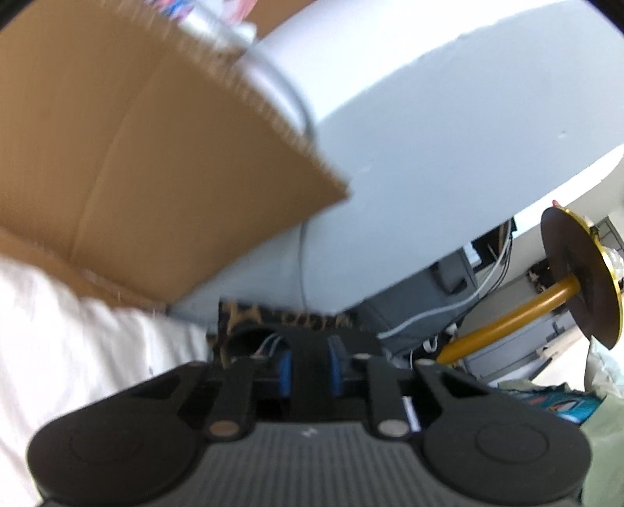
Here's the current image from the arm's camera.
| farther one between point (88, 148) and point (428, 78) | point (428, 78) |
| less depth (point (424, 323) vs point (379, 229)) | point (379, 229) |
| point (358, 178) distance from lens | 0.234m |
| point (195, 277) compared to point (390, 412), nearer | point (390, 412) |
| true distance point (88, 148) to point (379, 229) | 0.265m |
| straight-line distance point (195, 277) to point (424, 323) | 0.636m |
